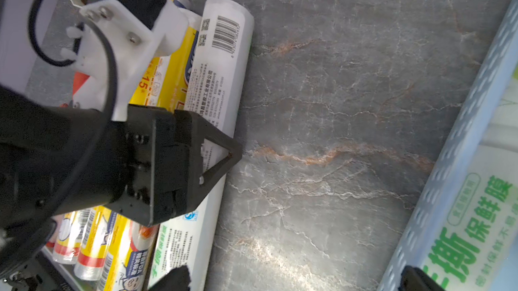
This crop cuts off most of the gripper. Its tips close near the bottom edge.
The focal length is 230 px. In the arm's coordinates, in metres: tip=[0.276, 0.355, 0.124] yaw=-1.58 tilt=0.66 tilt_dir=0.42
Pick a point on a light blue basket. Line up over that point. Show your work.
Light blue basket: pixel (460, 172)
Where the gripper would land: (332, 232)
Error right in the picture ≈ 0.072 m
Error up in the picture ≈ 0.044 m
Picture right, in the arm's axes = (cos(yaw), sin(yaw)) = (cos(-1.58), sin(-1.58)) = (-0.009, -1.000)
Picture up, in the arm's axes = (-sin(yaw), cos(yaw)) = (1.000, -0.009)
Move = error right × picture right + error up × picture up = 0.072 × (-0.009, -1.000) + 0.044 × (1.000, -0.009) = (0.043, -0.072) m
Goal = tip + move = (0.276, 0.355) + (0.043, -0.072) = (0.319, 0.283) m
Length of the move = √(0.043² + (-0.072)²) = 0.084 m
Lined up already (within 0.02 m)? 0.084 ≥ 0.02, so no
